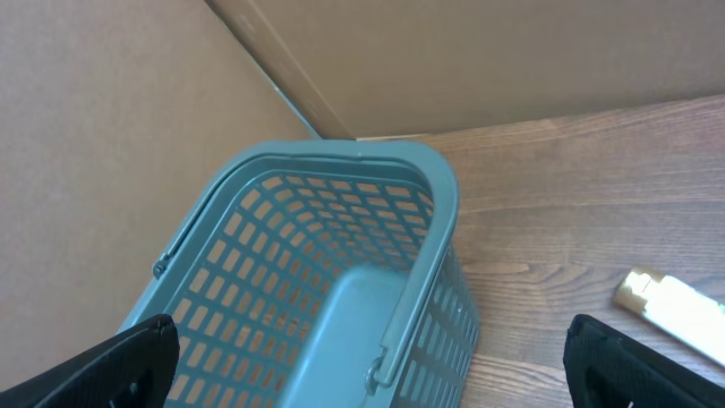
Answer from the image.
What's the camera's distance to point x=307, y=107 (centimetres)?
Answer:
It's roughly 82.0 centimetres from the lens.
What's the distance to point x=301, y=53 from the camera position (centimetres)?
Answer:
It's roughly 68.3 centimetres from the lens.
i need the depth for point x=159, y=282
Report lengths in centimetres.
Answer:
I'd say 37.7 centimetres.
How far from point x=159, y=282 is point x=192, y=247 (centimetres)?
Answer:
Around 4.8 centimetres, point to point.
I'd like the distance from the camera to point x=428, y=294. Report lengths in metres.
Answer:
0.229 metres.
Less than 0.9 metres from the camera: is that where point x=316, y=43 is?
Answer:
yep
